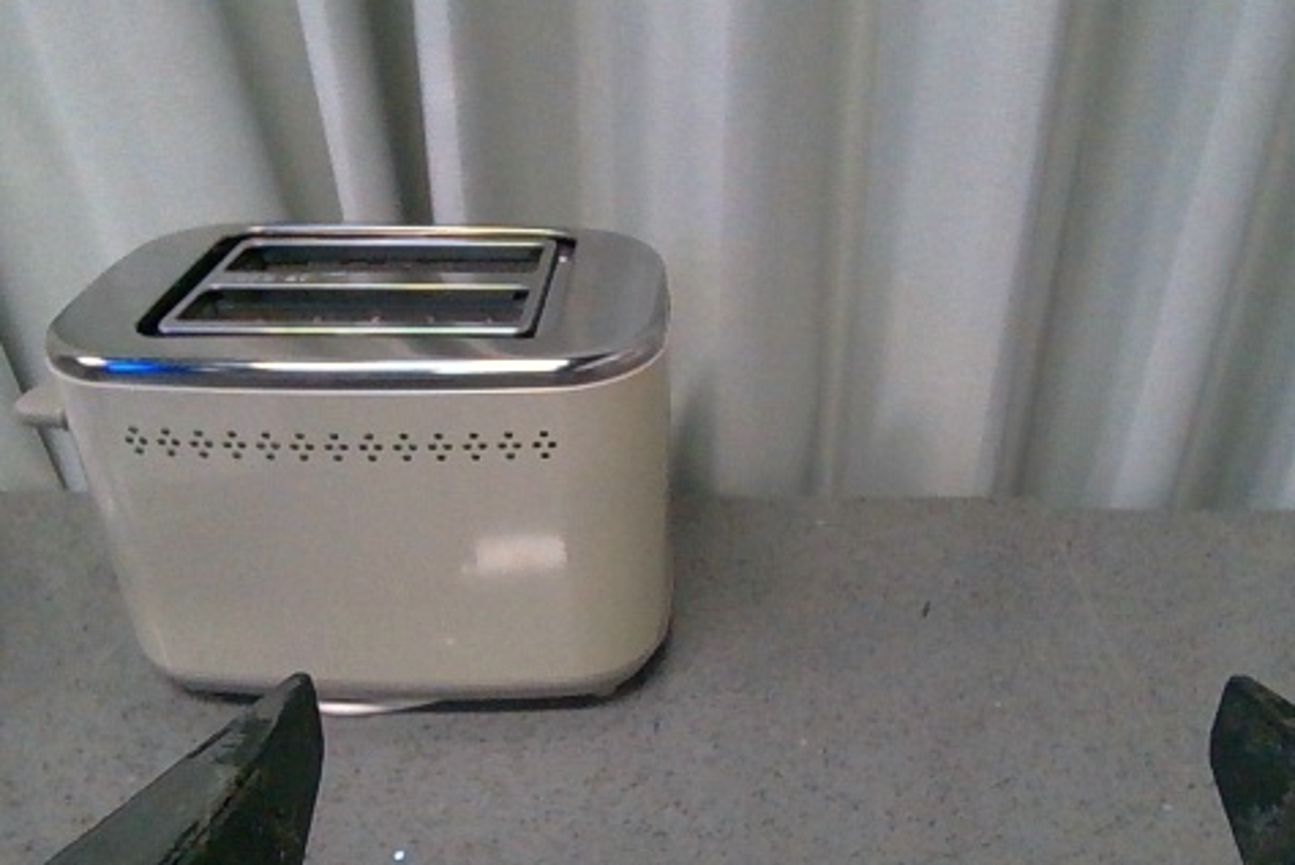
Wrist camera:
How wide must the gripper open to fit around the toaster at (372, 446) (inches)? No need to be exact. Return JSON. -> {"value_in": 9}
